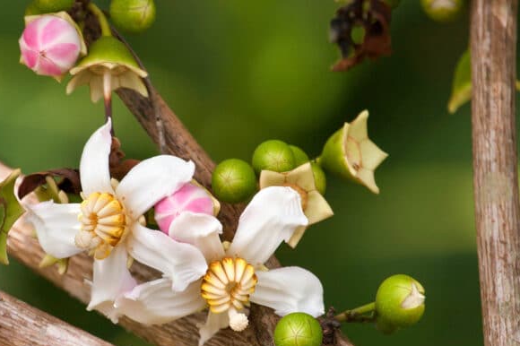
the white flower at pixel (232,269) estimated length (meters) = 0.04
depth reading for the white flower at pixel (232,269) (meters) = 0.26
